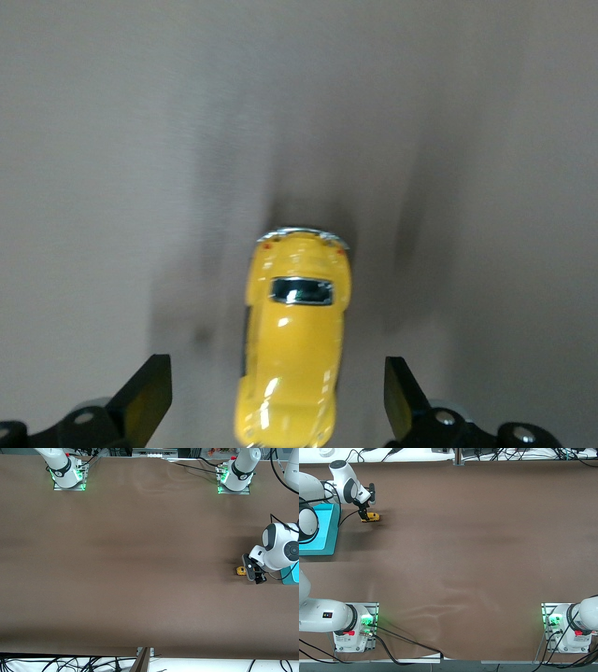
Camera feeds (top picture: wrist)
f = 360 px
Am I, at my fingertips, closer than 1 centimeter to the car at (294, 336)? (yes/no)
No.
